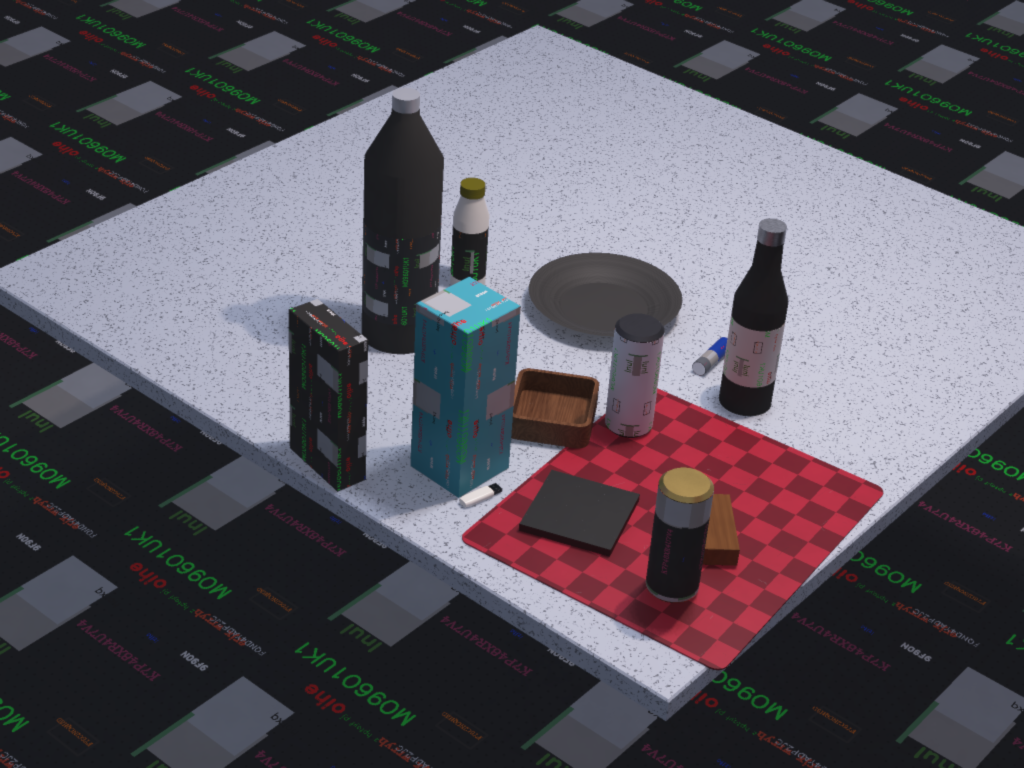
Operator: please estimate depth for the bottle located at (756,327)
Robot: about 6.8 feet
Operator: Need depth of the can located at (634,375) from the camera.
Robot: about 6.7 feet
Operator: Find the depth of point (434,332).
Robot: about 6.3 feet
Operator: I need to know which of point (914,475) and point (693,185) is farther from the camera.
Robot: point (693,185)
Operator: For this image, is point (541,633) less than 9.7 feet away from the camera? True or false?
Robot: true
